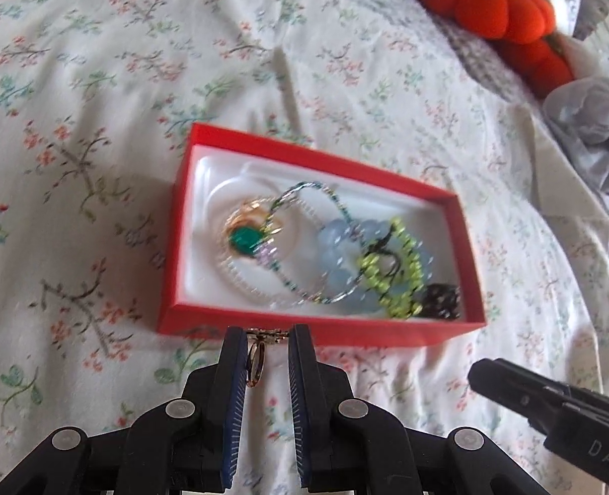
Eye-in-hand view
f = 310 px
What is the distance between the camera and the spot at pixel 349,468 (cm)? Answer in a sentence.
The distance from the camera to the spot at pixel 349,468 is 6.5 cm.
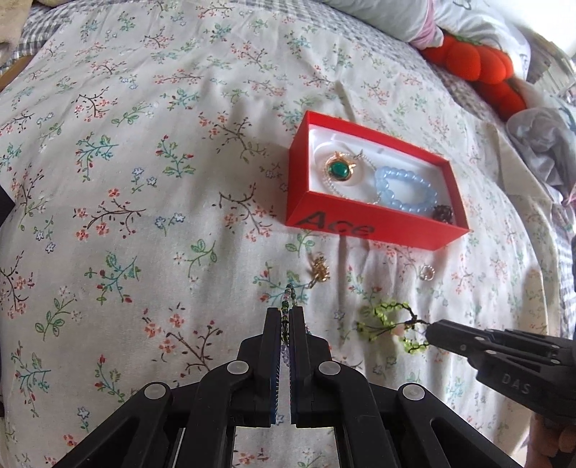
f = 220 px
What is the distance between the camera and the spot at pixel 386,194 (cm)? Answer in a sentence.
The distance from the camera to the spot at pixel 386,194 is 22.4 cm.
